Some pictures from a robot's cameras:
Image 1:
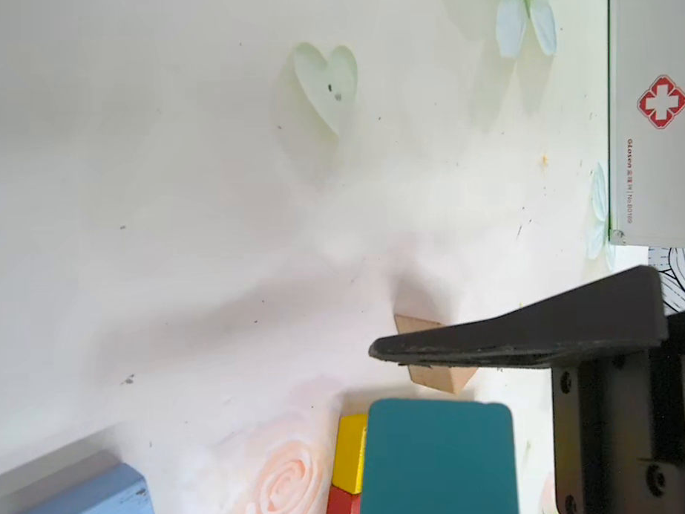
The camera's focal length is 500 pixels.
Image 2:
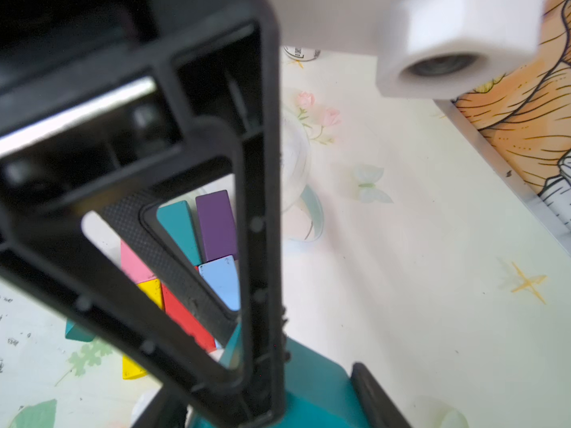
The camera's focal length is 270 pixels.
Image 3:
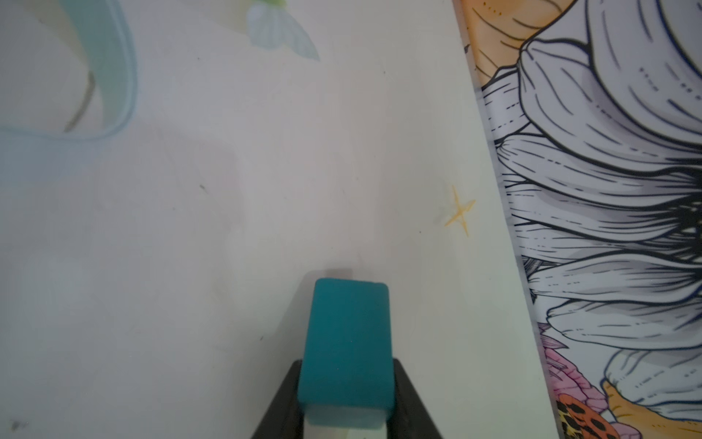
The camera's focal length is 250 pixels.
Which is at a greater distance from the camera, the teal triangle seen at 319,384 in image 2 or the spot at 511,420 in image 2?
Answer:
the spot at 511,420 in image 2
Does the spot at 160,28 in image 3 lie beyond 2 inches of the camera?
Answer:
yes
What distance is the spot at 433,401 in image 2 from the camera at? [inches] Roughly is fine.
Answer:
8 inches
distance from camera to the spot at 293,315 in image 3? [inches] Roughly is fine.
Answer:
4 inches
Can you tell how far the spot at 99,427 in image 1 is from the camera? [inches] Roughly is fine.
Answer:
6 inches
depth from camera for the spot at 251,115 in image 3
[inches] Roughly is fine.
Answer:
4 inches
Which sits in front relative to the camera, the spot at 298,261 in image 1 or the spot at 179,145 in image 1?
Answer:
the spot at 179,145 in image 1
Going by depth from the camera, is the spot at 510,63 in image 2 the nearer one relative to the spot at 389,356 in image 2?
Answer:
yes
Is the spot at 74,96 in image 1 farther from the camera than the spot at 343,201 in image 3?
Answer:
yes
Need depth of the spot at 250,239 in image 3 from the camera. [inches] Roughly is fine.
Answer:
4 inches
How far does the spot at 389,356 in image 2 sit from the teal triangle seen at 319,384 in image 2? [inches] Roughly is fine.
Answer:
6 inches
